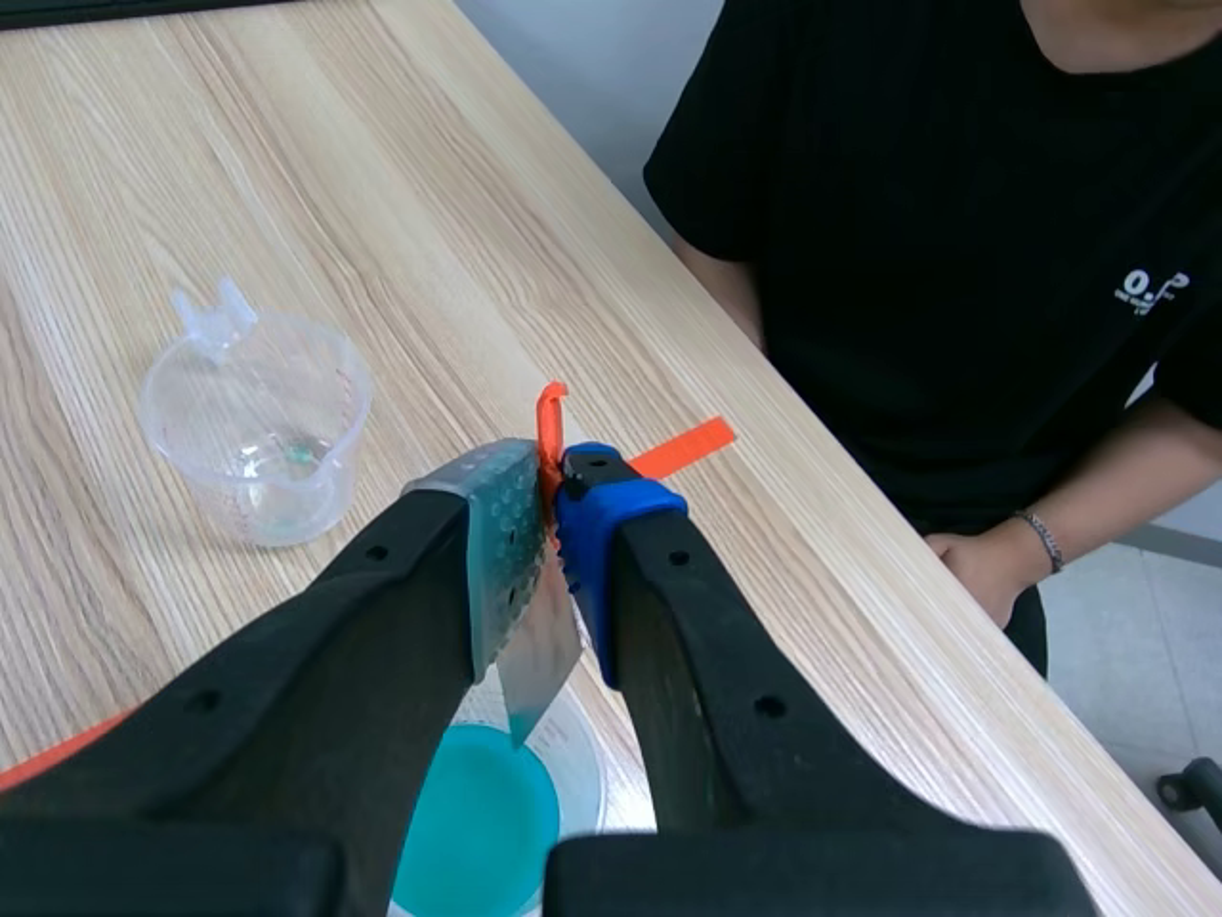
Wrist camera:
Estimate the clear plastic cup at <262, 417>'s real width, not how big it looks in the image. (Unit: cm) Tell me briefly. The clear plastic cup at <262, 417> is approximately 9cm in width.
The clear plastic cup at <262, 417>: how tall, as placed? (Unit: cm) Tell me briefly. As it sits, the clear plastic cup at <262, 417> is 8cm tall.
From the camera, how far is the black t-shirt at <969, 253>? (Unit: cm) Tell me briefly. The camera sees the black t-shirt at <969, 253> at a depth of 47cm.
